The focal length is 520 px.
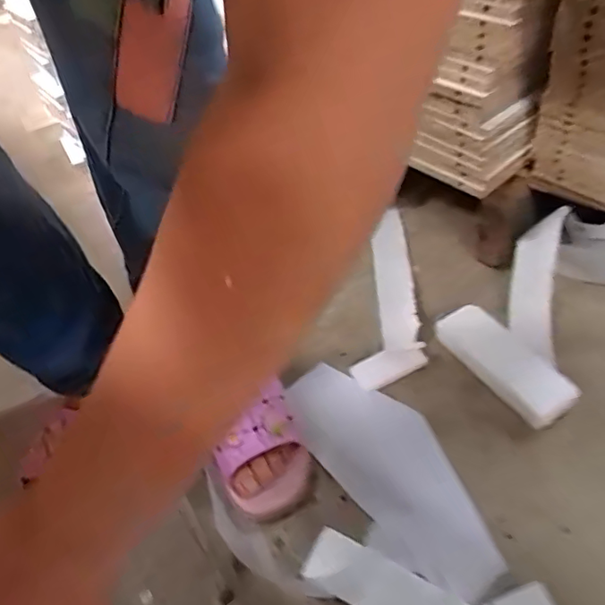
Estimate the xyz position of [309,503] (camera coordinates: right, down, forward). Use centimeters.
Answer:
(0.7, 21.3, 55.6)

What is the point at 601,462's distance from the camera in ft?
1.786

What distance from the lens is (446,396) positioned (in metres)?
0.615

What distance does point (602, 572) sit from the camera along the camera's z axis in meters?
0.489

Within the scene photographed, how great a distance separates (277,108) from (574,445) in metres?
0.554

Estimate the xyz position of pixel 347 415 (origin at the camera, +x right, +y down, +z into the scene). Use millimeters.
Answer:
(54, 134, 621)

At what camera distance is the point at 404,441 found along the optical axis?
1.916ft

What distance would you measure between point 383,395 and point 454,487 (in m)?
0.131

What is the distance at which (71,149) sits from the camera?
105.2cm

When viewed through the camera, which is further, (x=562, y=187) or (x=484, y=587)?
(x=562, y=187)

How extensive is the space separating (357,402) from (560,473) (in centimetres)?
22.7

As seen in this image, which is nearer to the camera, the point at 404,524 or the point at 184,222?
the point at 184,222

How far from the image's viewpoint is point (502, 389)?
608 millimetres

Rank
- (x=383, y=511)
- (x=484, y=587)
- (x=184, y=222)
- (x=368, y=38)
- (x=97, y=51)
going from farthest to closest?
1. (x=383, y=511)
2. (x=484, y=587)
3. (x=97, y=51)
4. (x=184, y=222)
5. (x=368, y=38)

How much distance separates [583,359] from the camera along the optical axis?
26.11 inches

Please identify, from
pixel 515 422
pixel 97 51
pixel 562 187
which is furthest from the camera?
pixel 562 187

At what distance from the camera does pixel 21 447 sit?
24.77 inches

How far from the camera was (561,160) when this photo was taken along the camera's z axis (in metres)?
0.641

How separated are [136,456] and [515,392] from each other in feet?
1.682

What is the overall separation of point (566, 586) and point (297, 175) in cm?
51.0

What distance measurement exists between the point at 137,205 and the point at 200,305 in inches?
11.39

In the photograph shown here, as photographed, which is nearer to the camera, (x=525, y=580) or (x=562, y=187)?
(x=525, y=580)

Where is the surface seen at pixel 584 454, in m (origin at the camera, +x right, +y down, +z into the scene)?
(0.298, 0.160, 0.553)
